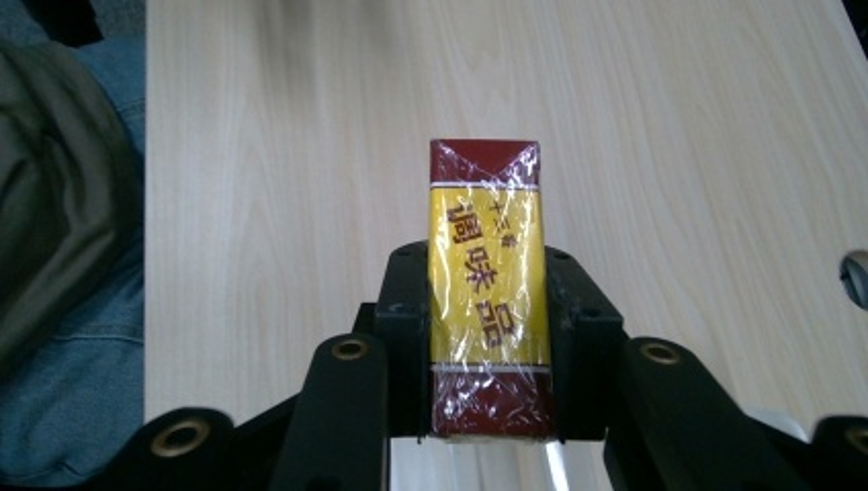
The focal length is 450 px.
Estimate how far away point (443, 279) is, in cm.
8.6
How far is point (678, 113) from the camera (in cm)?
35.9
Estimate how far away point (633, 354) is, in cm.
6.8
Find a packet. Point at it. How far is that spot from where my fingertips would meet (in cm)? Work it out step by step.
Where the fingertips would meet: pixel (468, 271), depth ≈ 11.2 cm
Packet: pixel (492, 402), depth ≈ 7.9 cm
Forward = object depth − fingertip depth = 7.9 − 11.2 = -3.3 cm
Right of the fingertips ≈ 0.2 cm
Down from the fingertips ≈ 2.1 cm
Distance = √(forward² + right² + down²) = √((-3.3)² + 0.2² + 2.1²) = 3.9 cm
